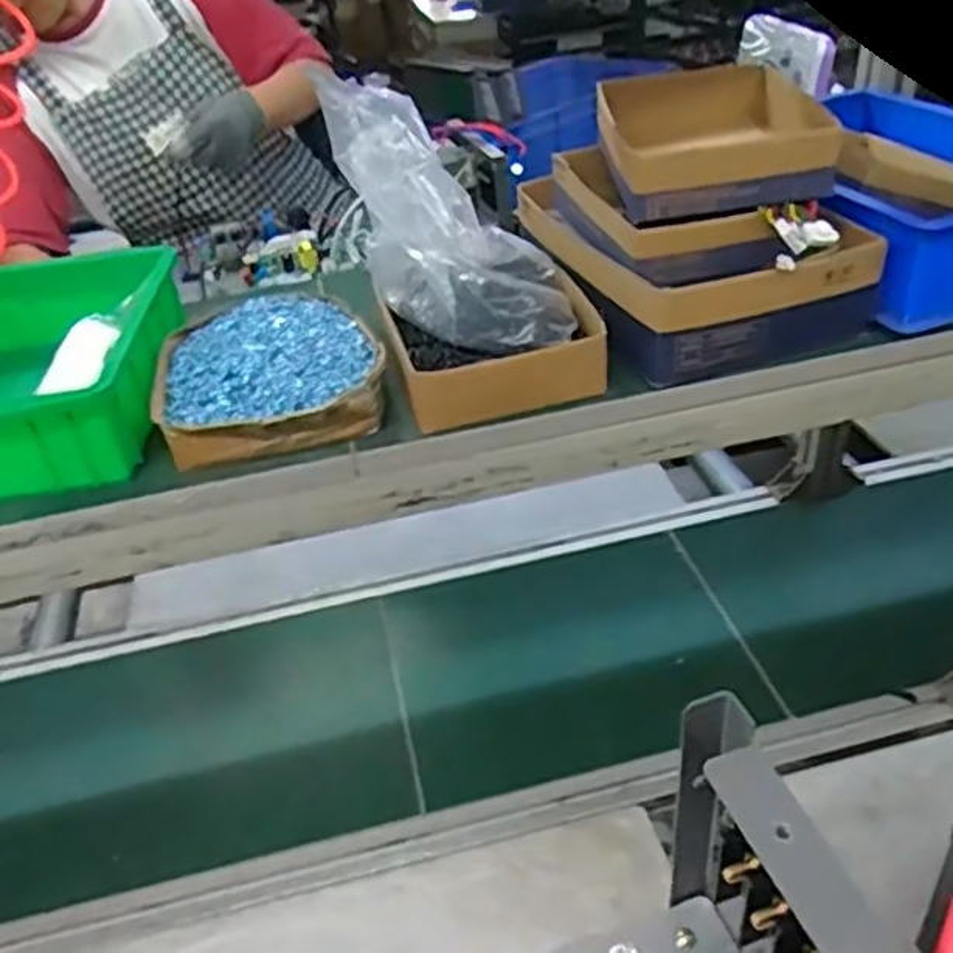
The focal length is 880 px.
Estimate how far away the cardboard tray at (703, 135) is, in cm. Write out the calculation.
Edges: (603, 154), (837, 121)
True span ~ 16.8 cm
Span in the image = sqrt((837 - 603)**2 + (154 - 121)**2) = 236 px
Depth = focal length * true span / span in the image = 880 * 16.8 / 236 = 62.6 cm
